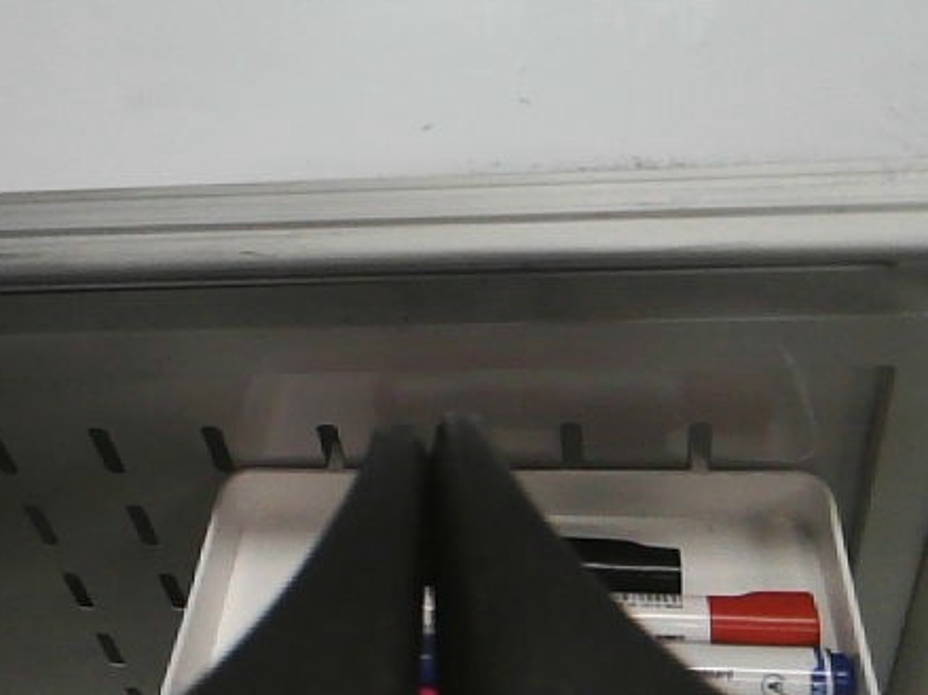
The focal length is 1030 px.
Which side of the frame should the white tray located at <751, 529> be slid toward to align with the gripper? Answer in JSON. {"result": "left"}
Identify the direction, left or right, in which the marker located at <766, 617> must move to be horizontally centred in the picture. Answer in JSON. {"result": "left"}
